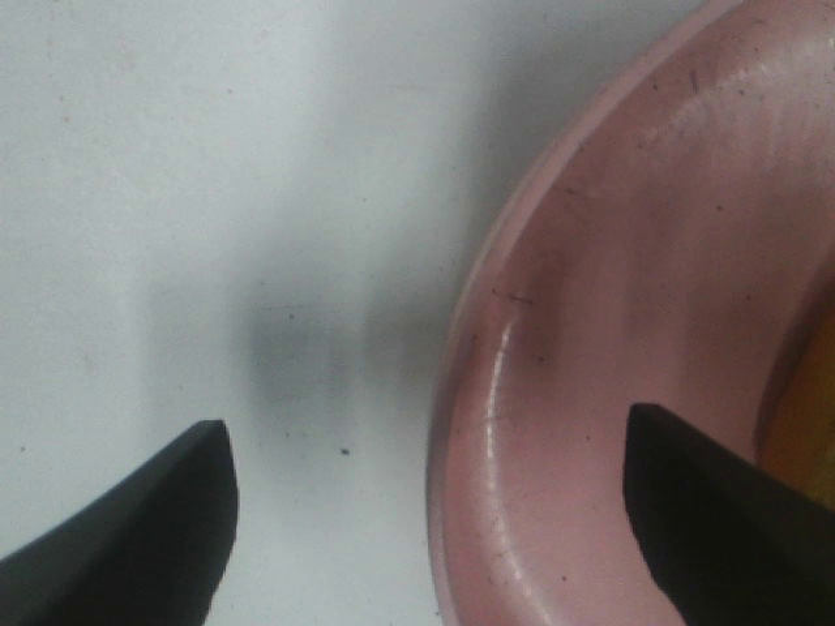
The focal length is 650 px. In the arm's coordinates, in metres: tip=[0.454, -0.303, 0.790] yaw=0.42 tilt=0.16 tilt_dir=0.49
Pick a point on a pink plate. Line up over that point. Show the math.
Pink plate: pixel (625, 260)
Spot straight below the gripper: (392, 369)
Offset right in the picture ~ 0.052 m
Offset up in the picture ~ 0.027 m
Picture right, in the arm's axes = (cos(yaw), sin(yaw)) = (cos(0.42), sin(0.42)) = (0.913, 0.408)
Picture up, in the arm's axes = (-sin(yaw), cos(yaw)) = (-0.408, 0.913)
Move = offset right * picture right + offset up * picture up = 0.052 * (0.913, 0.408) + 0.027 * (-0.408, 0.913) = (0.036, 0.046) m
Target = tip + move = (0.454, -0.303) + (0.036, 0.046) = (0.490, -0.257) m
Distance to move = sqrt(0.036**2 + 0.046**2) = 0.058 m
Already lined up (within 0.02 m)? 0.058 >= 0.02, so no
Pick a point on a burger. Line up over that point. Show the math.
Burger: pixel (806, 432)
Spot straight below the gripper: (392, 369)
Offset right in the picture ~ 0.087 m
Offset up in the picture ~ -0.006 m
Picture right, in the arm's axes = (cos(yaw), sin(yaw)) = (cos(0.42), sin(0.42)) = (0.913, 0.408)
Picture up, in the arm's axes = (-sin(yaw), cos(yaw)) = (-0.408, 0.913)
Move = offset right * picture right + offset up * picture up = 0.087 * (0.913, 0.408) + (-0.006) * (-0.408, 0.913) = (0.082, 0.030) m
Target = tip + move = (0.454, -0.303) + (0.082, 0.030) = (0.536, -0.273) m
Distance to move = sqrt(0.082**2 + 0.030**2) = 0.087 m
Already lined up (within 0.02 m)? 0.087 >= 0.02, so no
